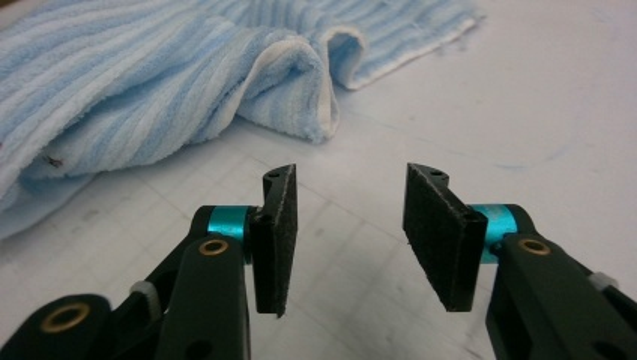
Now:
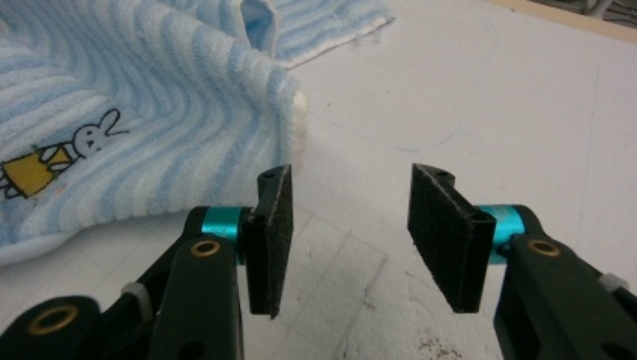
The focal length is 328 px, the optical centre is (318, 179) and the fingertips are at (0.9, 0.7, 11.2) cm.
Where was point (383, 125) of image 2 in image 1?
[477, 139]
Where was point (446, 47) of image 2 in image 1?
[549, 46]
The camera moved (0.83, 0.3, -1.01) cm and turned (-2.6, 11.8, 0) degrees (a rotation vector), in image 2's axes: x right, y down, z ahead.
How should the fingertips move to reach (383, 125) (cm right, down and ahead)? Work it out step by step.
Match in image 1: (477, 139)
Lens distortion: small
With the camera's turn undone = (477, 139) rotated by (2.6, -11.8, 0) degrees = (401, 127)
Parallax in x = 401 - 383 = 18 px
Pixels from centre = 401 - 318 = 83 px
Depth = (focal length · move right - pixels from centre · move ahead) / parallax = (328 · 0.83 - 83 · (-1.01)) / 18 = (272.24 - (-83.83)) / 18 = 356.07 / 18 = 19.8 cm
Right of the camera = (x - centre x) · depth / focal length = (383 - 318) · 19.8 / 328 = 3.9 cm
Down from the camera = (y - centre y) · depth / focal length = (125 - 179) · 19.8 / 328 = -3.3 cm
Offset = (right, down, depth) - fingertips = (3.9, -3.3, 19.8) - (0.9, 0.7, 11.2) = (3.0, -4.0, 8.6) cm
Between the fingers? no
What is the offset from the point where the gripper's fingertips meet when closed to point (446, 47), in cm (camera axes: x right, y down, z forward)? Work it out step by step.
Match in image 1: (549, 46)
Lens distortion: small
With the camera's turn undone = (549, 46) rotated by (2.6, -11.8, 0) degrees = (463, 44)
Parallax in x = 463 - 446 = 17 px
Pixels from centre = 463 - 318 = 145 px
Depth = (focal length · move right - pixels from centre · move ahead) / parallax = (328 · 0.83 - 145 · (-1.01)) / 17 = (272.24 - (-146.45)) / 17 = 418.69 / 17 = 24.6 cm
Right of the camera ≈ 9.8 cm
Down from the camera ≈ -10.0 cm
Offset = (right, down, depth) - fingertips = (9.8, -10.0, 24.6) - (0.9, 0.7, 11.2) = (8.9, -10.7, 13.4) cm
Between the fingers? no
